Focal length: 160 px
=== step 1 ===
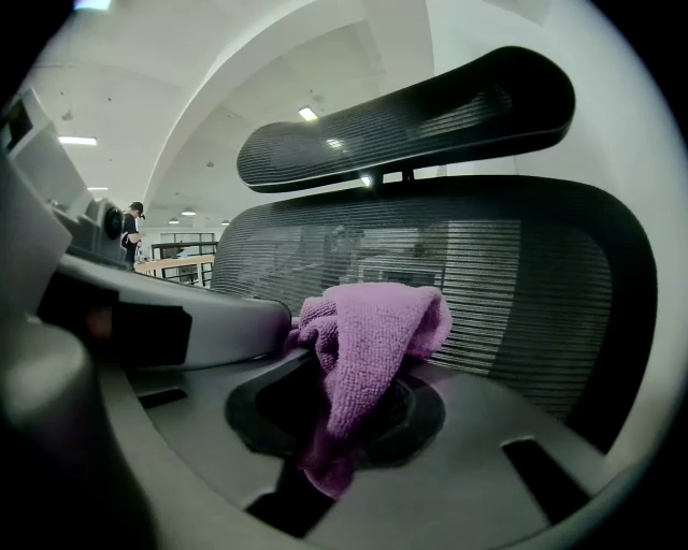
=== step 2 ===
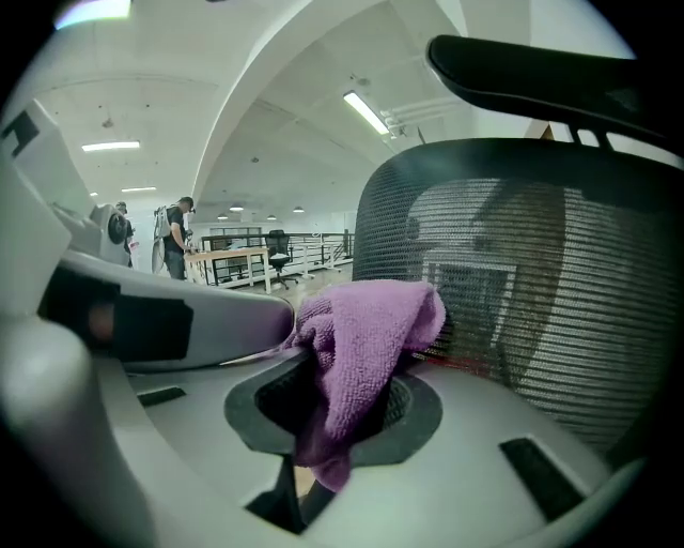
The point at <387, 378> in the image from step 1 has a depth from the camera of 2.5in.
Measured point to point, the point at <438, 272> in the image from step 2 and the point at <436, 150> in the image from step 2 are 4.4in apart.
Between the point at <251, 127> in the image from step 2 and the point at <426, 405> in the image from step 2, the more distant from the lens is the point at <251, 127> in the image from step 2.
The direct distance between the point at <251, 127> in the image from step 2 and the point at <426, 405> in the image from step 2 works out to 161.3in.
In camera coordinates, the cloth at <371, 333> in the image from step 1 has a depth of 2.8in.
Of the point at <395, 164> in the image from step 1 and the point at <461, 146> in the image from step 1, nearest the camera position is the point at <461, 146> in the image from step 1.
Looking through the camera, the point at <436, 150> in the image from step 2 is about 4.4in away.
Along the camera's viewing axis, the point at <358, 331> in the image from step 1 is 2.8in out.
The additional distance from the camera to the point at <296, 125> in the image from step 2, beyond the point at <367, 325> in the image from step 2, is 98.8in.
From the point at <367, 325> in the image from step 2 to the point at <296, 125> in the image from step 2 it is 155.4in.
